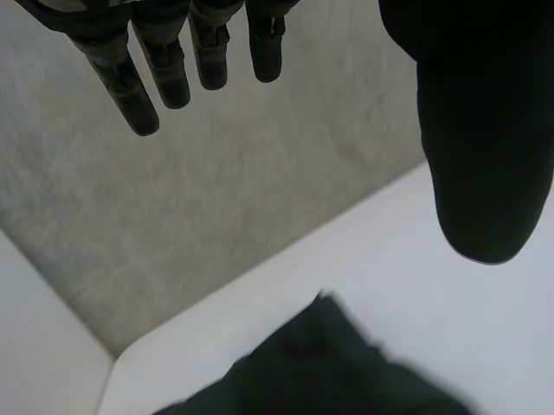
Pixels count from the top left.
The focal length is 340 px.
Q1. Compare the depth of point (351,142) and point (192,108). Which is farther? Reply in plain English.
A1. Point (351,142) is more distant.

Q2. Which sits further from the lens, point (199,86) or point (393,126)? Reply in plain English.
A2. The more distant is point (393,126).

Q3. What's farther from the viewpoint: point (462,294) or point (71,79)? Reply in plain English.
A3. Point (71,79) is more distant.

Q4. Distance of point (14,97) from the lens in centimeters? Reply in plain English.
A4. Approximately 51.5 centimeters.

